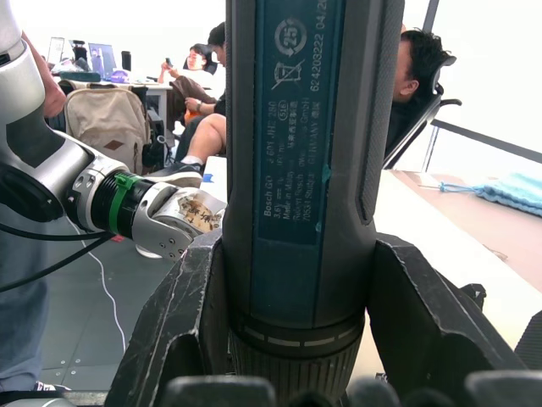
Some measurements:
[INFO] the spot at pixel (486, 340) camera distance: 0.06m
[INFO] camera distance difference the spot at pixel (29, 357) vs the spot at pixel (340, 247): 0.75m
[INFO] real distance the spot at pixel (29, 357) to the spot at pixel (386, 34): 1.06m
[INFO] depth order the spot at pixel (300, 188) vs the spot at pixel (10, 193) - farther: the spot at pixel (10, 193)
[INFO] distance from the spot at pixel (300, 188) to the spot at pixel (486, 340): 0.04m
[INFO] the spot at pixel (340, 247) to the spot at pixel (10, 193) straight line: 0.28m
